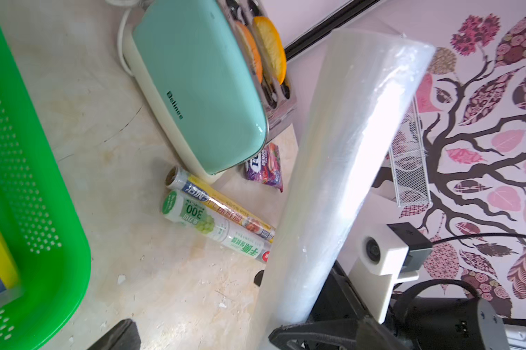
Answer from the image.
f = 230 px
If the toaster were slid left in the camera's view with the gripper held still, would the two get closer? No.
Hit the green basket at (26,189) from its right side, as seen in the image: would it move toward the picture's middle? No.
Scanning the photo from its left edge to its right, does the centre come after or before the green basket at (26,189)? After.
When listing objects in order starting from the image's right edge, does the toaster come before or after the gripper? After.
